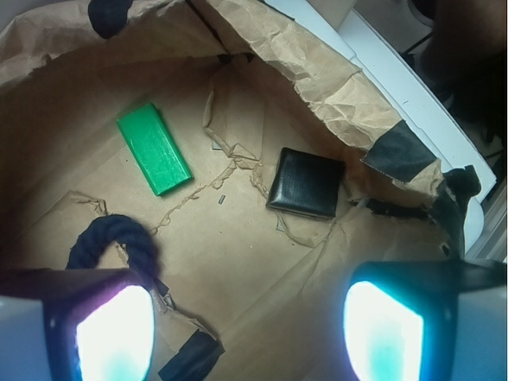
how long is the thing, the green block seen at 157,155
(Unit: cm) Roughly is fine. Estimated 7cm.
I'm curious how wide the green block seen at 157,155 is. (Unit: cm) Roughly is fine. I'd say 3cm.
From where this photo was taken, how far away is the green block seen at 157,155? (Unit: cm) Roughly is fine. That's 19cm.
